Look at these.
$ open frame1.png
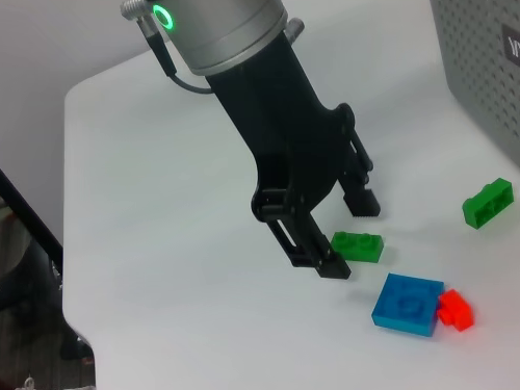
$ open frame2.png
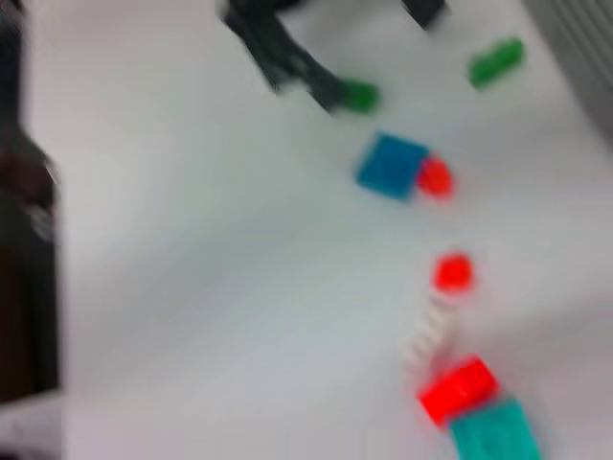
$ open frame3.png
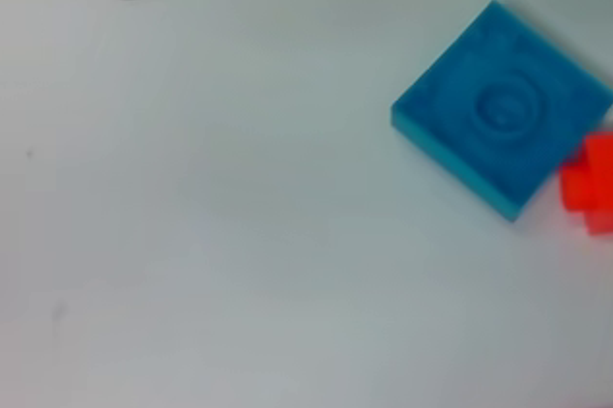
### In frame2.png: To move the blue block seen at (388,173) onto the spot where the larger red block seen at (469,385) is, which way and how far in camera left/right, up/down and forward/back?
right 0.027 m / down 0.099 m / back 0.060 m

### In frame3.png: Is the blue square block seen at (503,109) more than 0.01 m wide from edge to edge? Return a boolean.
true

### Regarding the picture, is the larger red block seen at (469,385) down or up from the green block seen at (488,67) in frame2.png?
down

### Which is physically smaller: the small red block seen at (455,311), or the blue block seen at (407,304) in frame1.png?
the small red block

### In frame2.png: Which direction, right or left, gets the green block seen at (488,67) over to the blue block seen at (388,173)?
left

